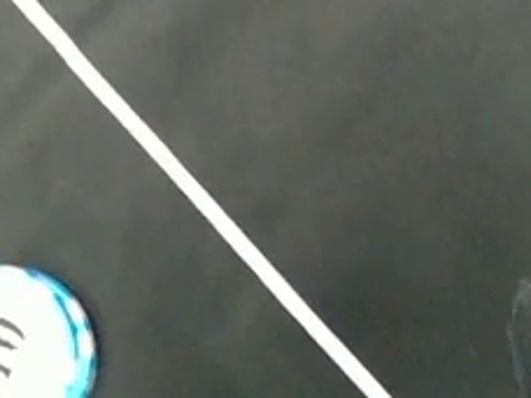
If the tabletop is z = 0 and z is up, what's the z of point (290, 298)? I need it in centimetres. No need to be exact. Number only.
0

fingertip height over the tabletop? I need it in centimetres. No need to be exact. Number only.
7

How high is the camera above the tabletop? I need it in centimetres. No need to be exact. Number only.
21

